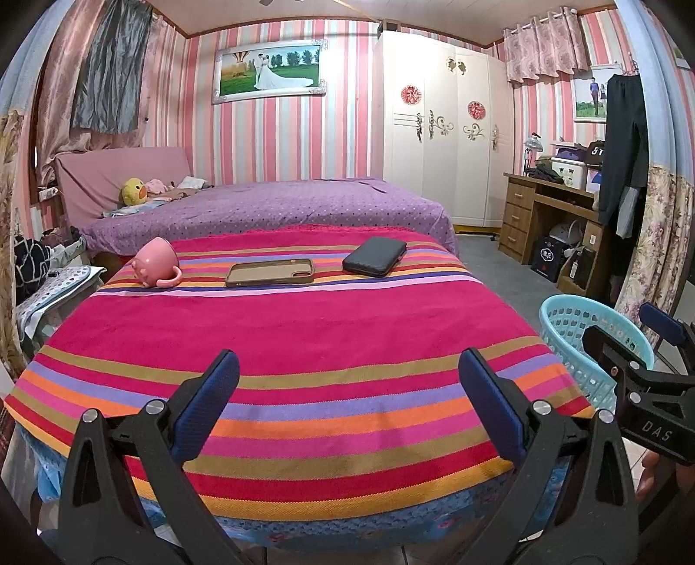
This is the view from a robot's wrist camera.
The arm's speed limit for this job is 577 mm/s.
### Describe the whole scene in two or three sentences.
A gripper's dark fingers reach over a surface covered with a brightly striped cloth, on which a few small items are lying. Behind it is a bedroom with a bed, a white wardrobe and a wooden desk. The walls have striped wallpaper and framed pictures, and there are curtains at the sides.

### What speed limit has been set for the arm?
The arm's speed limit is 577 mm/s.

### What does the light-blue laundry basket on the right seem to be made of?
Plastic

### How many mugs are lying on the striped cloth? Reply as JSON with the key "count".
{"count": 1}

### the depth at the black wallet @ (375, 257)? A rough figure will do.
48 cm

